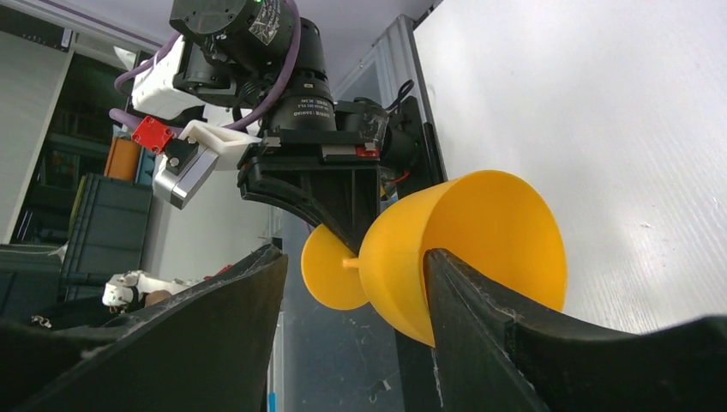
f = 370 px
dist pixel (455,296) to pixel (273,108) (cm)	23.3
pixel (66,60) z distance from camera (cm)	265.7
distance camera to pixel (455,296) (cm)	9.8
pixel (273,108) vs pixel (124,139) farther	pixel (124,139)
pixel (677,220) depth (from camera) (cm)	30.6
3D distance between pixel (66,60) and pixel (124,139) (cm)	84.8
